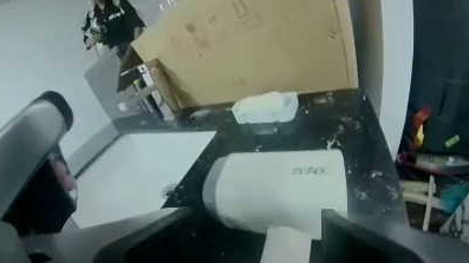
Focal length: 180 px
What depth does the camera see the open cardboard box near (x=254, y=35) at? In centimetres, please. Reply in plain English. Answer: Measured from the camera, the open cardboard box near (x=254, y=35) is 32.2 cm away.
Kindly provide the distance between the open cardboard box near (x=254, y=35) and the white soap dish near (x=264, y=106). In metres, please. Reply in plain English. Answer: A straight line from the open cardboard box near (x=254, y=35) to the white soap dish near (x=264, y=106) would be 0.138 m long.
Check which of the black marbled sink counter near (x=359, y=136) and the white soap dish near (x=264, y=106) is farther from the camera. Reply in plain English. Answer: Of the black marbled sink counter near (x=359, y=136) and the white soap dish near (x=264, y=106), the more distant from the viewpoint is the white soap dish.
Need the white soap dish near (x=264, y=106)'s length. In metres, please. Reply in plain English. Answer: At its longest, the white soap dish near (x=264, y=106) measures roughly 0.130 m.
